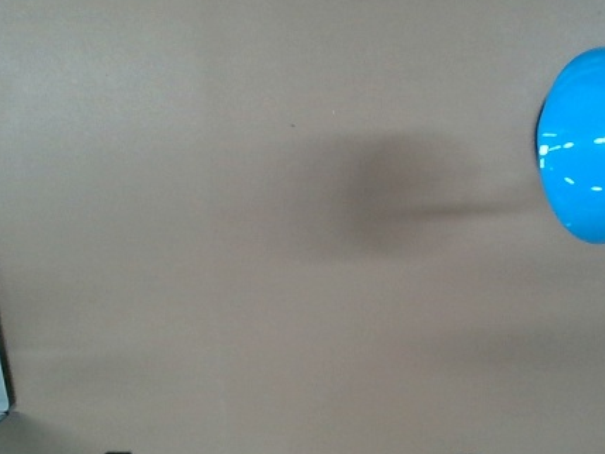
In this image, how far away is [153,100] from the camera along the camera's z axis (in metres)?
0.553

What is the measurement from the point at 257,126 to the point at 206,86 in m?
0.061

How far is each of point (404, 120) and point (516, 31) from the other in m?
0.137

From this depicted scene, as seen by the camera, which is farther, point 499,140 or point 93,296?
point 93,296

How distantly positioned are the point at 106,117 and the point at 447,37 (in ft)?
1.123

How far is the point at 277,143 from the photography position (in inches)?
21.81

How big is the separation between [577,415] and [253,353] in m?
0.371

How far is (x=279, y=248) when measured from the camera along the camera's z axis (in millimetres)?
569

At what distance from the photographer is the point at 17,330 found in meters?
0.592

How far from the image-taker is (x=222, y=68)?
21.50 inches

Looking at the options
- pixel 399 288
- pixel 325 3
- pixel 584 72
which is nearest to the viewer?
pixel 584 72

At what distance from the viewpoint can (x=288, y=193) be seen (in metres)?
0.561

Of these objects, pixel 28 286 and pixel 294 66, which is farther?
pixel 28 286

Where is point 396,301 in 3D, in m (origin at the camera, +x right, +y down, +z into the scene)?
(0.100, 0.079, 0.572)

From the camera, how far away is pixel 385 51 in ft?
1.764

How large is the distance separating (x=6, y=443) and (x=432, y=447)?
48.2cm

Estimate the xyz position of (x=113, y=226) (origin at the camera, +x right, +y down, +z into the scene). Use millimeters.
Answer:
(-193, 0, 571)

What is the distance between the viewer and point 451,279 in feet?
1.857

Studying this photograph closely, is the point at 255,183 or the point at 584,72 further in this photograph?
the point at 255,183

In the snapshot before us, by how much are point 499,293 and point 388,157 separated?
188 millimetres

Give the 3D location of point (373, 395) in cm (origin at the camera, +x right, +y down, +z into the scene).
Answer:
(7.8, 18.6, 58.8)

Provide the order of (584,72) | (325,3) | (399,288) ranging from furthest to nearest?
(399,288) → (325,3) → (584,72)

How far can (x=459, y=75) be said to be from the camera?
538 millimetres
